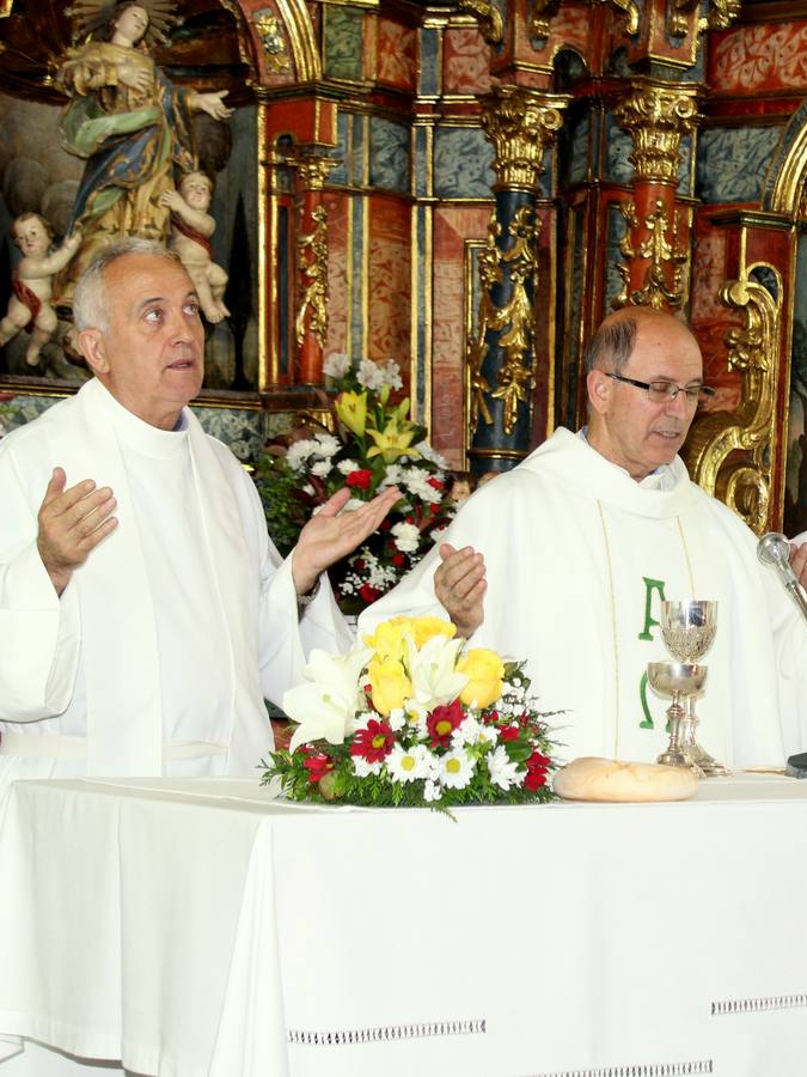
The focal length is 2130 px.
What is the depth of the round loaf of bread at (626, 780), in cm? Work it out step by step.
Endpoints: (553, 779), (699, 779)
True span ~ 26.4 cm
Span in pixels = 699 - 553 = 146 px
Depth = focal length * true span / span in pixels = 2130 * 26.4 / 146 = 385.2 cm
